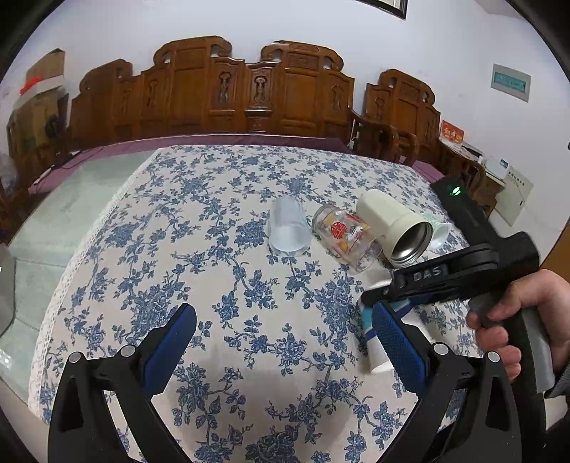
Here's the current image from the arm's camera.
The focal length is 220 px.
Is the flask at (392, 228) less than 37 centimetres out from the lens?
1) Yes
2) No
1
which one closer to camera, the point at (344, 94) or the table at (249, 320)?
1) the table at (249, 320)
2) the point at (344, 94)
1
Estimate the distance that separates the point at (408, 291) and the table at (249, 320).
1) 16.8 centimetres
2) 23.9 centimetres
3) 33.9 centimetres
1
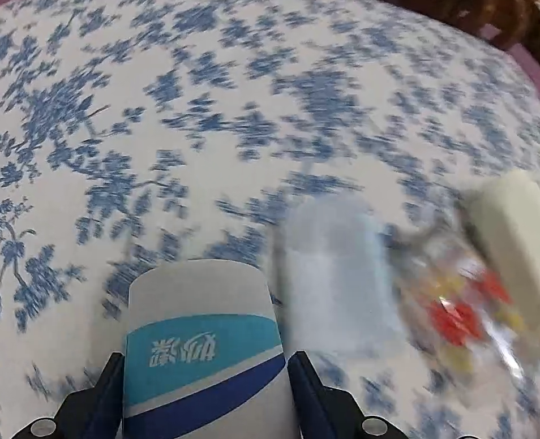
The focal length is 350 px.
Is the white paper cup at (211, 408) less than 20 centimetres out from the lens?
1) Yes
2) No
1
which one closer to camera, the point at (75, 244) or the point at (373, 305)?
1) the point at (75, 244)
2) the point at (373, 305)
2
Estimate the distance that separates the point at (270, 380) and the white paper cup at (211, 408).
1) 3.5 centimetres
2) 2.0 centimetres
2
